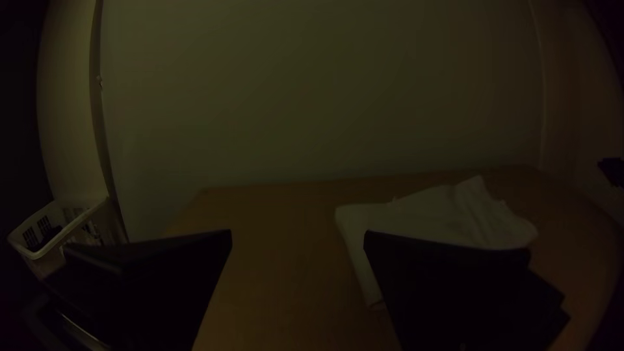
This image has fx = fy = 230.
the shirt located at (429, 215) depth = 32 centimeters.
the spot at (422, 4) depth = 43 centimeters.
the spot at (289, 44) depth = 48 centimeters.
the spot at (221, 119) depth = 54 centimeters.
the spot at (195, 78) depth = 49 centimeters.
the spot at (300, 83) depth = 51 centimeters.
